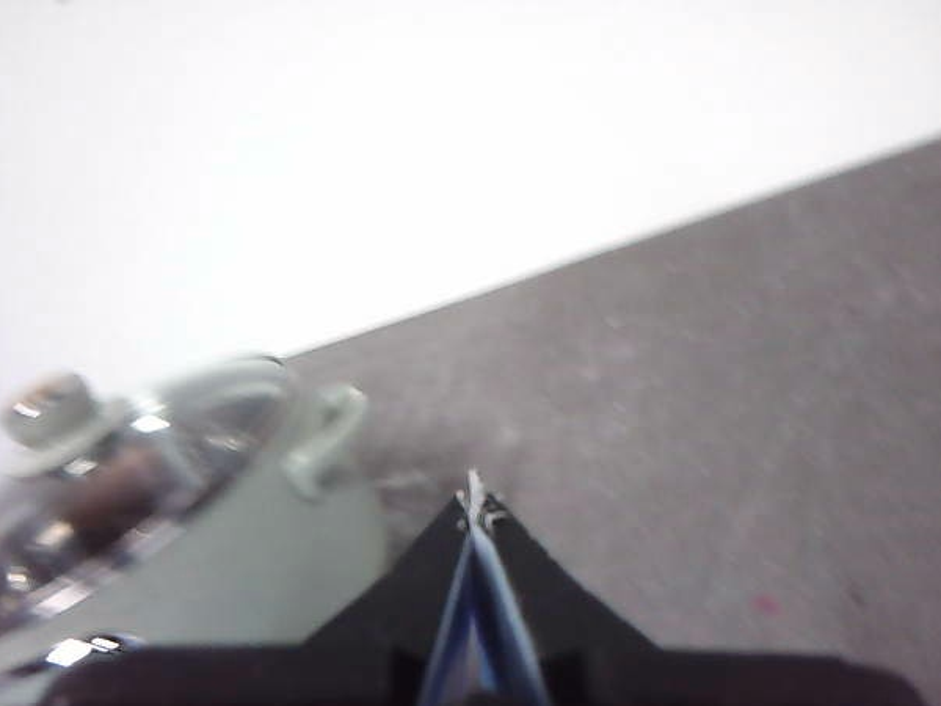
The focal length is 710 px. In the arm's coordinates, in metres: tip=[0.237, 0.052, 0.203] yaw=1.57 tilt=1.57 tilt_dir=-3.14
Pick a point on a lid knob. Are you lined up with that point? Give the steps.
Lid knob: at (60, 411)
Spot straight below the gripper: below the image
Gap right in the image ≈ -0.230 m
Gap up in the image ≈ 0.221 m
Image right, in the arm's axes = (cos(yaw), sin(yaw)) = (cos(1.57), sin(1.57)) = (0.001, 1.000)
Image up, in the arm's axes = (-sin(yaw), cos(yaw)) = (-1.000, 0.001)
Move = gap right · image right + gap up · image up = -0.230 · (0.001, 1.000) + 0.221 · (-1.000, 0.001) = (-0.221, -0.230) m
Goal = tip + move = (0.237, 0.052) + (-0.221, -0.230) = (0.016, -0.178) m
Distance to move = √((-0.221)² + (-0.230)²) = 0.319 m
Lined up (within 0.02 m)? 0.319 ≥ 0.02, so no
